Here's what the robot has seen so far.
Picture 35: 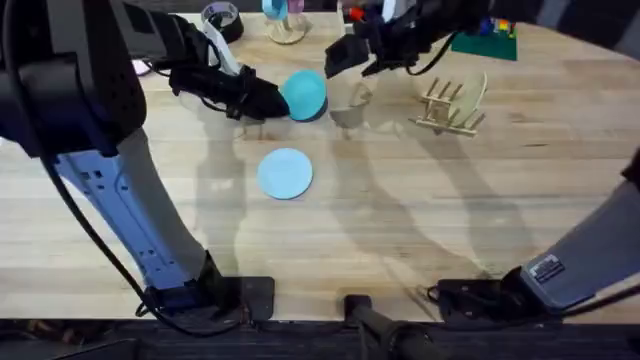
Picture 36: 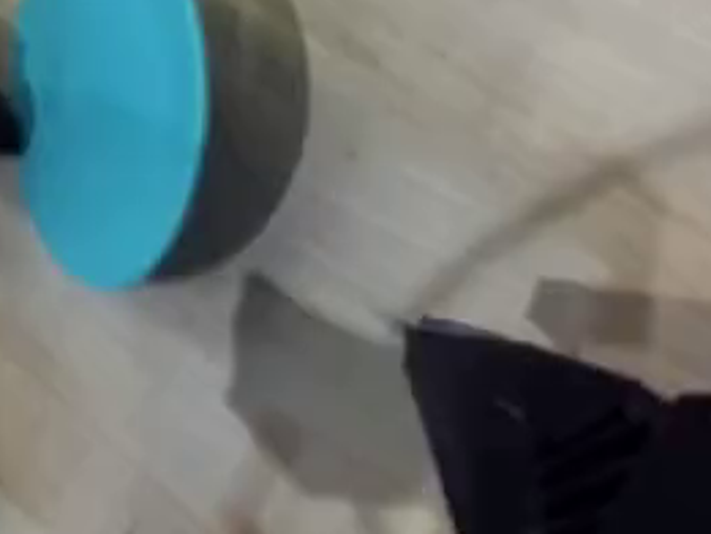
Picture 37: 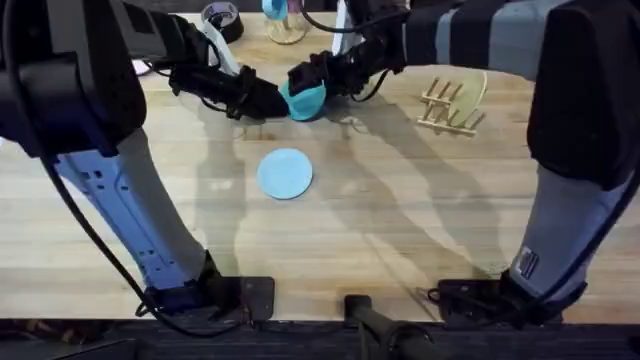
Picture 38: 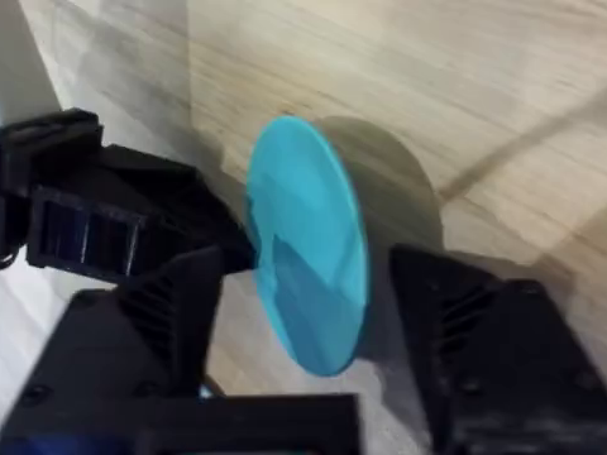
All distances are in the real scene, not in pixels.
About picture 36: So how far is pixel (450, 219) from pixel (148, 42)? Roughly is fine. Approximately 10 cm.
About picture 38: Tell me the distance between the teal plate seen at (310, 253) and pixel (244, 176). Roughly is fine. Looks like 8 cm.
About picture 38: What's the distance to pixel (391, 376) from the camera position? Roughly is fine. 22 cm.
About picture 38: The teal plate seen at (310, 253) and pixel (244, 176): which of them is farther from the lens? Pixel (244, 176), it's more distant.
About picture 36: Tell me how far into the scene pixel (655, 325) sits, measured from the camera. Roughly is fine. It's 27 cm away.
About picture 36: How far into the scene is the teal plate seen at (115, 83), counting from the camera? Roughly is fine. I'd say 29 cm.
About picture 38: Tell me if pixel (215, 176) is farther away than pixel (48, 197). Yes.
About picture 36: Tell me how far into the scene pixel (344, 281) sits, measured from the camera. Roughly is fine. Around 30 cm.
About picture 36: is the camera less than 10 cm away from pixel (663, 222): No.
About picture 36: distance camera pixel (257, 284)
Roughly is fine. I'd estimate 31 cm.
